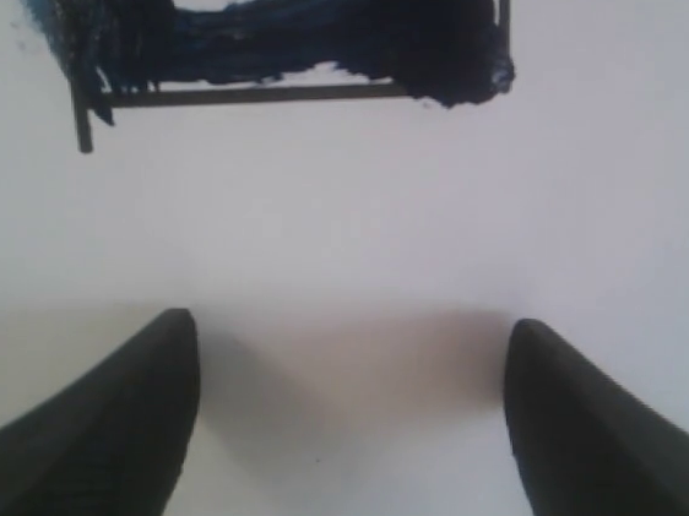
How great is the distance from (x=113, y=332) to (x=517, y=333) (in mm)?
81

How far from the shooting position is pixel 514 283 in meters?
0.125

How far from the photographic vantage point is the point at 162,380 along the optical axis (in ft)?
0.330

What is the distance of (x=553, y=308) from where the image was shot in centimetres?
12.6

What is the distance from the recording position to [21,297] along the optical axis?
0.407 ft

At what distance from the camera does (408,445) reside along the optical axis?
0.429ft

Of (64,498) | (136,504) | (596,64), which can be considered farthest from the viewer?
(596,64)

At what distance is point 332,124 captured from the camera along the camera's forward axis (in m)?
0.119

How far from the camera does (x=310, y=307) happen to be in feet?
0.411

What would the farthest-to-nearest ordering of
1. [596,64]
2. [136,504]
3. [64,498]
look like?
[596,64] > [136,504] > [64,498]

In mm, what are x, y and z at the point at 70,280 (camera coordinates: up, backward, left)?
(-4, -124, 55)

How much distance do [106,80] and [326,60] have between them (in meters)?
0.043

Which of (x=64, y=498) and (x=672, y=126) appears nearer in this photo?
(x=64, y=498)

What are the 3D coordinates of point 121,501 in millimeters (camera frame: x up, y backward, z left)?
(-34, -88, 31)

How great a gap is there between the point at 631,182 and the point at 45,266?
0.391ft

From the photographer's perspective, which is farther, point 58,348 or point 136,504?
point 58,348

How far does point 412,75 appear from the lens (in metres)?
0.117

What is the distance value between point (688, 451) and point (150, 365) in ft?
0.250

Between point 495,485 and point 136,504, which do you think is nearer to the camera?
point 136,504

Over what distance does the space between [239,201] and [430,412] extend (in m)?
0.060

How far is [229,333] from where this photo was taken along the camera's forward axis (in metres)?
0.126

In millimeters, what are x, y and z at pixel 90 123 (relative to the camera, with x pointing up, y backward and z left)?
(26, -119, 49)

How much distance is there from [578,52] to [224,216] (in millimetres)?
77
